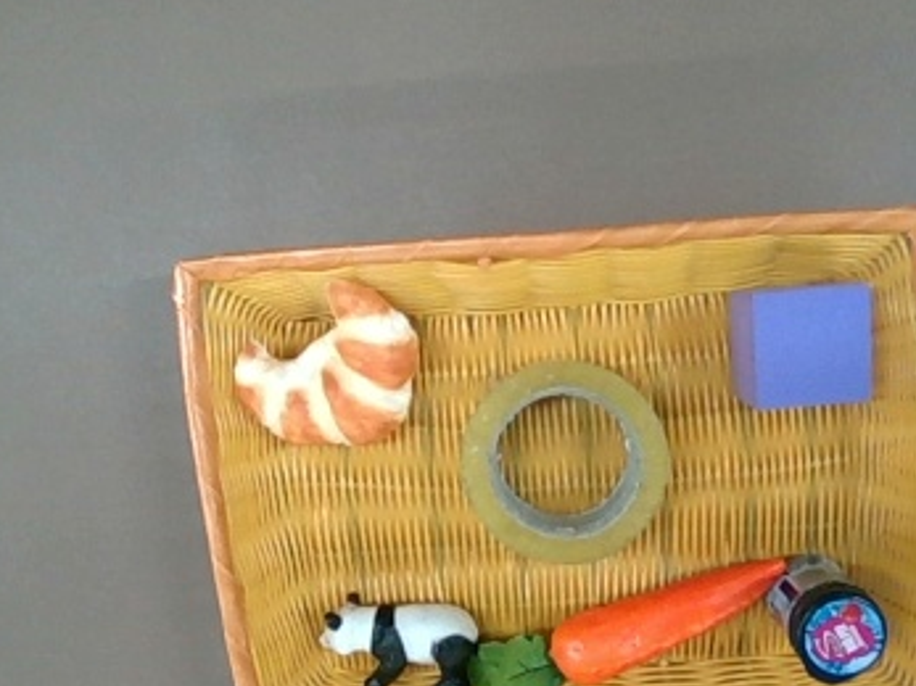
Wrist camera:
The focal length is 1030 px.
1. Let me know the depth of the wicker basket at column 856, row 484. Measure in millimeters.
594 millimeters or so.
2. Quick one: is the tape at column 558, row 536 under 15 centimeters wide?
Yes
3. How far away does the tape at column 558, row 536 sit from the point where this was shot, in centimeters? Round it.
The depth is 56 centimeters.
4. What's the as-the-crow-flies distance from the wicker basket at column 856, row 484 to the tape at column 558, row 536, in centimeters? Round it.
Around 18 centimeters, point to point.
